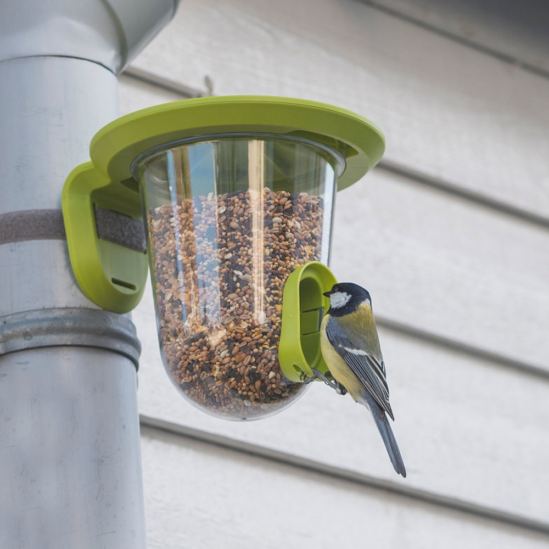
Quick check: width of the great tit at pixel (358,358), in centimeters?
I'd estimate 5 centimeters.
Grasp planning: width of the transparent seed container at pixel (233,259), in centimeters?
11 centimeters, roughly.
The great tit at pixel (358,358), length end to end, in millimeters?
Around 139 millimeters, longest side.
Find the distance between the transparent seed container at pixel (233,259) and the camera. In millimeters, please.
884 millimeters or so.
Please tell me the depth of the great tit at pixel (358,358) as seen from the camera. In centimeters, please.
That's 98 centimeters.
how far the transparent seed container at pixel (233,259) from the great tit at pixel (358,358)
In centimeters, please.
Best guess: 15 centimeters.
